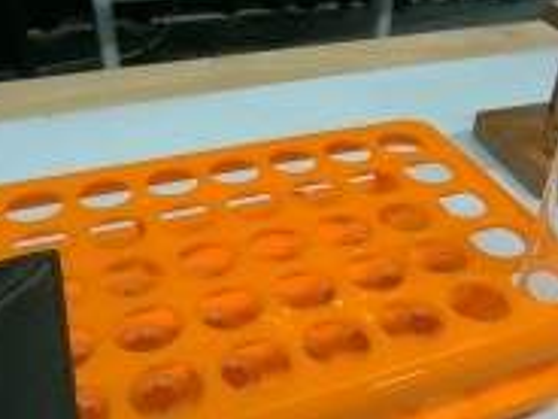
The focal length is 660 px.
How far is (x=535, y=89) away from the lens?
41.8 centimetres

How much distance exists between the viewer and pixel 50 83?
45.7cm

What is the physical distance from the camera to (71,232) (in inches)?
8.32

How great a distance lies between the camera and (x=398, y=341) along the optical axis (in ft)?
0.565

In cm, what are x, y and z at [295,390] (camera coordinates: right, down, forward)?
(0.4, 4.4, 15.8)

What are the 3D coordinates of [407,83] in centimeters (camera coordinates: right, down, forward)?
(8.3, -8.0, 42.0)

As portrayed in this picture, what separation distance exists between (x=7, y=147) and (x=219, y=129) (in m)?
0.108

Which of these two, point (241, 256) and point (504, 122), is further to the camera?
point (504, 122)

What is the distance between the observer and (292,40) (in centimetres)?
211.0

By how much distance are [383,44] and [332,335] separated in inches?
15.47

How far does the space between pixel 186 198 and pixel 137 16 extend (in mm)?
2064

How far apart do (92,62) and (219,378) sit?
194.0 centimetres

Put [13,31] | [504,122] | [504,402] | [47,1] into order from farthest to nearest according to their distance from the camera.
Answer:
1. [47,1]
2. [13,31]
3. [504,122]
4. [504,402]

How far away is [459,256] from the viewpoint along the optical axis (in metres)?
0.204

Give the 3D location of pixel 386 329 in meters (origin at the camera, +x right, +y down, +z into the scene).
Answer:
(0.030, 0.034, 0.181)

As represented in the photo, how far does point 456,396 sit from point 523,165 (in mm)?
174

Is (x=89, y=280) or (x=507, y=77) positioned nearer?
(x=89, y=280)

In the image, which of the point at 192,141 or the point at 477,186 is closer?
the point at 477,186

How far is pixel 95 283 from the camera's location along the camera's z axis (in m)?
0.191

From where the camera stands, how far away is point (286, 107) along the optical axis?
1.276 feet

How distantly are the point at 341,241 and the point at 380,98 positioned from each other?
209 mm

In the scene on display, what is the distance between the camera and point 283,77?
0.474m

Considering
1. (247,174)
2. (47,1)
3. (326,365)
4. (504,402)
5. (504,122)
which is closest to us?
(326,365)
